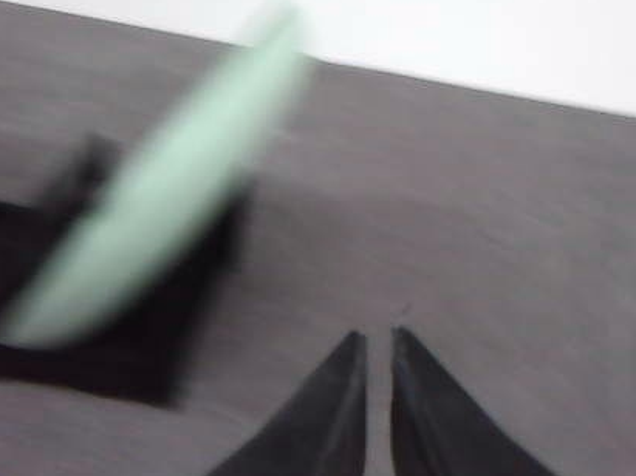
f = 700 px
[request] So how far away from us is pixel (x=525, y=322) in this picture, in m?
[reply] 0.410 meters
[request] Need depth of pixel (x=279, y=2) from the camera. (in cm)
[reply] 70.1 centimeters
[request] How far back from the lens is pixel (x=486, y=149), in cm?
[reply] 59.4 centimeters
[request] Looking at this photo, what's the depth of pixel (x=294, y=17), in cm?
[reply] 29.3 centimeters
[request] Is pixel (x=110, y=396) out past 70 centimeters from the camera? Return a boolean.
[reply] false
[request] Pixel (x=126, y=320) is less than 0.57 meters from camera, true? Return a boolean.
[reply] true
